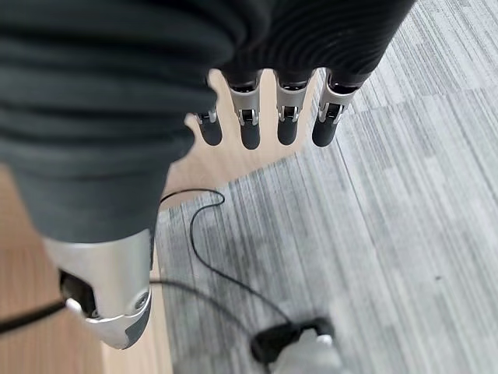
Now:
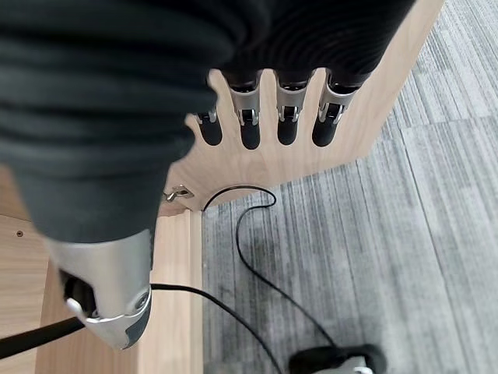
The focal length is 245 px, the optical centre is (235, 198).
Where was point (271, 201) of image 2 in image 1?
[221, 199]
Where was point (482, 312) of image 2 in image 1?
[408, 273]
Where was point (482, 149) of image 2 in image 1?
[398, 133]
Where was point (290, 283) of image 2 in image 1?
[247, 273]
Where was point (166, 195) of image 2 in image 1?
hidden
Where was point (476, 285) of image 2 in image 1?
[401, 251]
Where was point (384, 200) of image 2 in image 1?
[321, 186]
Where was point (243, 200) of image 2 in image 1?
[194, 201]
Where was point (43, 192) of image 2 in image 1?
on the gripper
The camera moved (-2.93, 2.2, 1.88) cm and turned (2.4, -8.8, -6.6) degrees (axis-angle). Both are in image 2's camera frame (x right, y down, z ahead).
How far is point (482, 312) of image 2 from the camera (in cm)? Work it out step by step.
In image 1: (408, 273)
Lens distortion: too large to triangulate
Depth ≈ 46.8 cm
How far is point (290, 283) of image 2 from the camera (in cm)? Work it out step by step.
In image 1: (247, 273)
Lens distortion: small
Without the rotation = (247, 273) rotated by (-2.4, 8.8, 6.6) degrees = (276, 289)
Disparity in x = 276 − 290 = -14 px
Pixels from centre = 276 − 235 = 41 px
Depth = (focal length × move right − pixels from centre × move ahead) / disparity = (245 × (-2.93) − 41 × 1.88) / (-14) = (-717.85 − 77.08) / (-14) = -794.93 / (-14) = 56.8 cm
